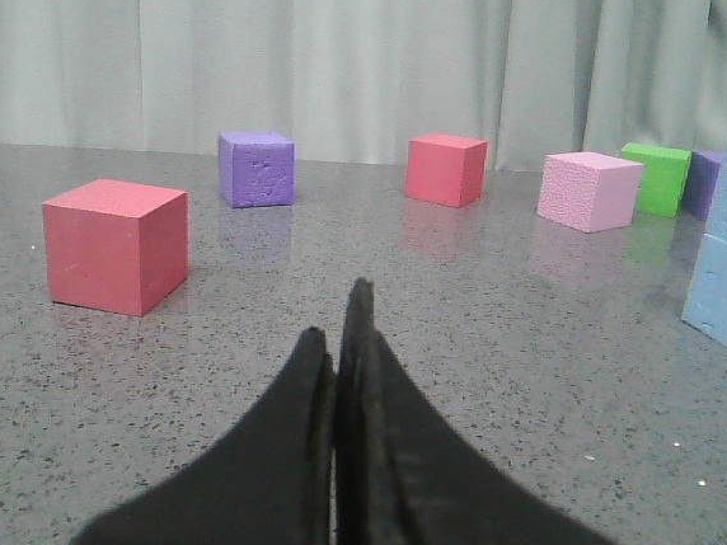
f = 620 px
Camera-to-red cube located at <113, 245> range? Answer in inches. ~13.7 inches
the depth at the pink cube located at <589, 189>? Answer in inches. ~22.1 inches
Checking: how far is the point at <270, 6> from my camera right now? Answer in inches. ~28.2 inches
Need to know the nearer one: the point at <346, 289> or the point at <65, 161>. the point at <346, 289>
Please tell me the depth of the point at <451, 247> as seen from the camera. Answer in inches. ~20.1 inches
